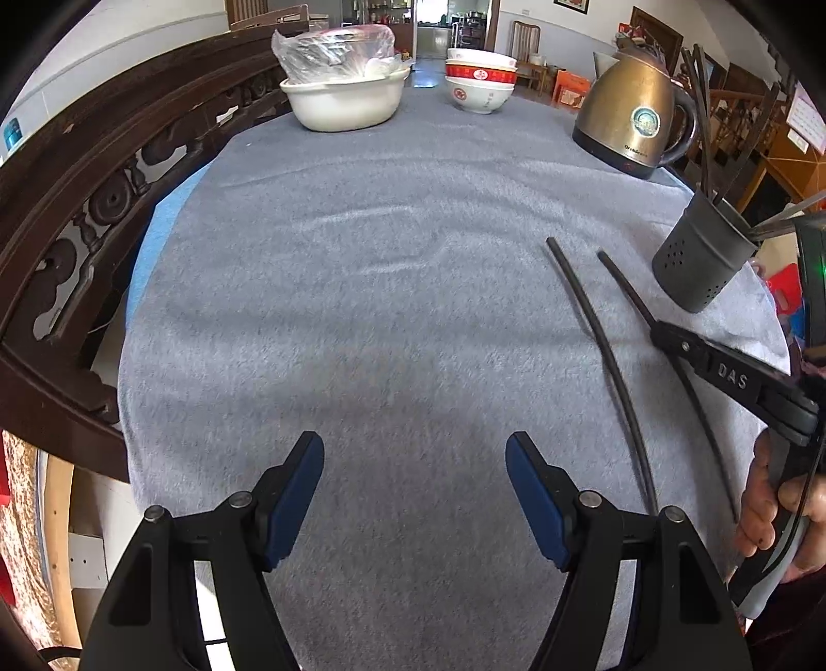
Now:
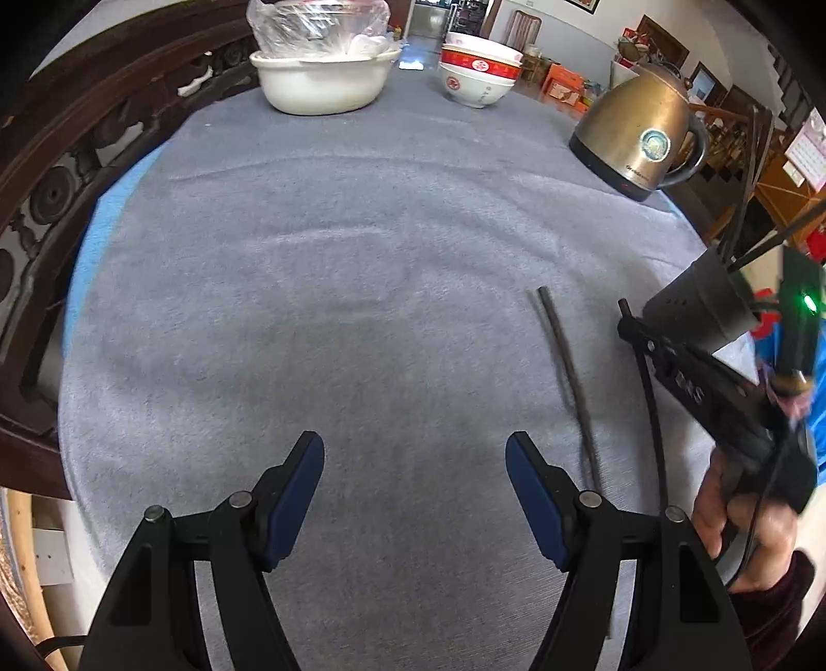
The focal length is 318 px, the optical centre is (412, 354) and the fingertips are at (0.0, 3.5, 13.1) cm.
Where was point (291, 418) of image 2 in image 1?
[340, 338]
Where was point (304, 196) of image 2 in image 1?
[343, 189]
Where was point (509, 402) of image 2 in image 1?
[530, 327]
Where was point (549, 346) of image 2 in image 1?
[562, 284]
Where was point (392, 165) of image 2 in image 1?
[414, 162]
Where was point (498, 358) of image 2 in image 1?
[517, 294]
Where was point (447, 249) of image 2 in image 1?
[467, 218]
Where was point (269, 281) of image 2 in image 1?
[319, 248]
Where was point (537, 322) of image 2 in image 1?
[549, 267]
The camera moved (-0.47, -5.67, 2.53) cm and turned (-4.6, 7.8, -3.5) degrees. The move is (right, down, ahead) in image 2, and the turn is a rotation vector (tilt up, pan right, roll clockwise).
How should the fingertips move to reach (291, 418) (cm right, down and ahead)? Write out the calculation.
In image 1: (340, 338)
Lens distortion: small
Without the rotation = (340, 338) rotated by (4.6, -7.8, 3.5) degrees = (294, 305)
Parallax in y = 305 − 418 = -113 px
Pixels from centre = 305 − 354 = -49 px
Depth = (focal length × move down − pixels from centre × move ahead) ÷ parallax = (318 × (-5.67) − (-49) × 2.53) ÷ (-113) = (-1803.06 − (-123.97)) ÷ (-113) = -1679.09 ÷ (-113) = 14.9 cm
Right of the camera ≈ -6.0 cm
Down from the camera ≈ 3.2 cm
From the fingertips = (right, down, depth) − fingertips = (-6.0, 3.2, 14.9) − (0.0, 3.5, 13.1) = (-6.0, -0.3, 1.8) cm
Between the fingers? no
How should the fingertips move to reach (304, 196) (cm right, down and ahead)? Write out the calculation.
In image 1: (343, 189)
Lens distortion: too large to triangulate
Depth by eye ≈ 21.4 cm
Right of the camera ≈ -8.3 cm
Down from the camera ≈ -12.2 cm
From the fingertips = (right, down, depth) − fingertips = (-8.3, -12.2, 21.4) − (0.0, 3.5, 13.1) = (-8.3, -15.7, 8.3) cm
Between the fingers? no
